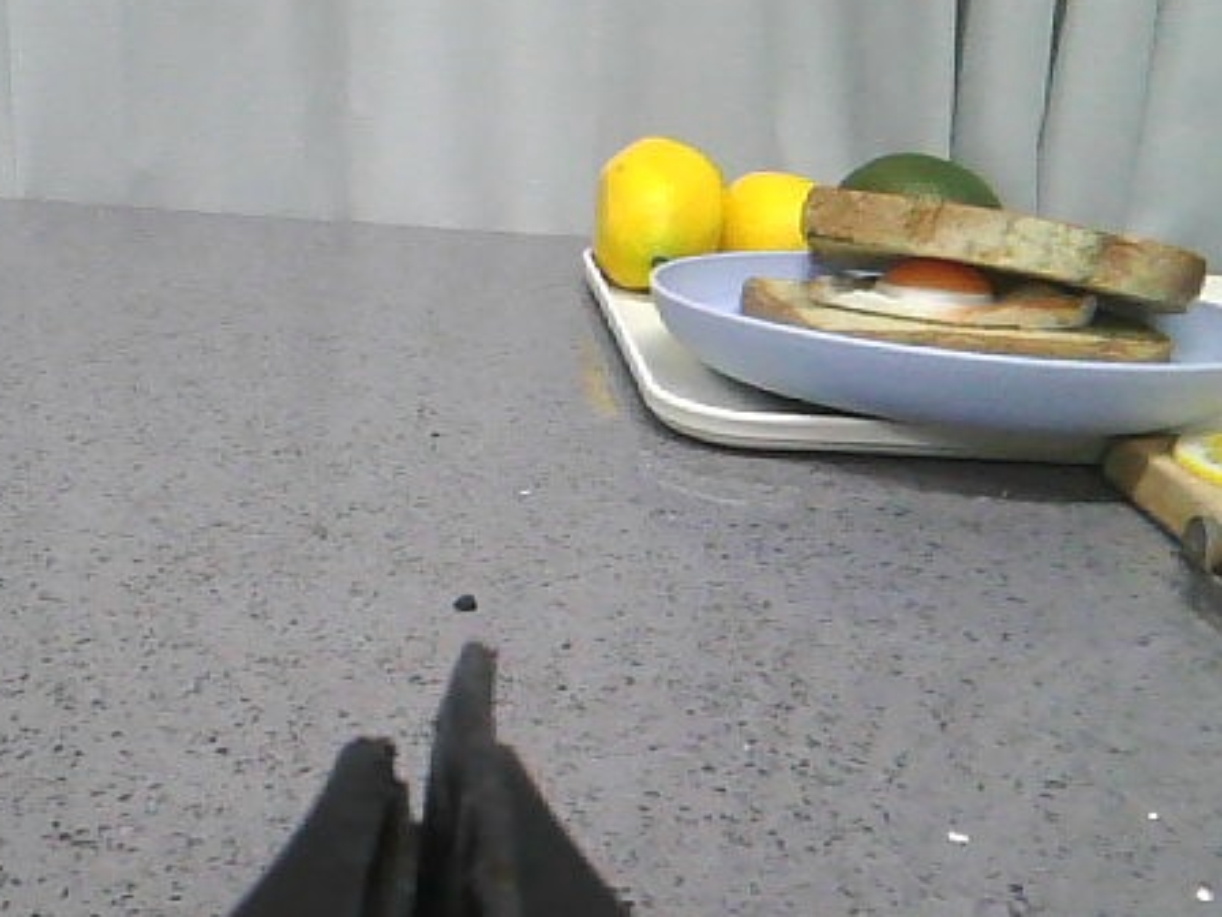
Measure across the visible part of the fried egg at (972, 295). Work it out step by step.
True span ≈ 9.9 cm
Opposite edges: (820, 276), (1093, 310)
Apparent span = √((1093 - 820)² + (310 - 276)²) = 275 px
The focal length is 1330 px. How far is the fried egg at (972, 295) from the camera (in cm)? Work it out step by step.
Distance = focal length · true span / apparent span = 1330 · 9.9 / 275 = 47.9 cm
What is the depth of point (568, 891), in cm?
9.1
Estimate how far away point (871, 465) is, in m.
0.451
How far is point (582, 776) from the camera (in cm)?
27.2
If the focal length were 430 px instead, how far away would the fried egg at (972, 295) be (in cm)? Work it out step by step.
Distance = focal length · true span / apparent span = 430 · 9.9 / 275 = 15.5 cm
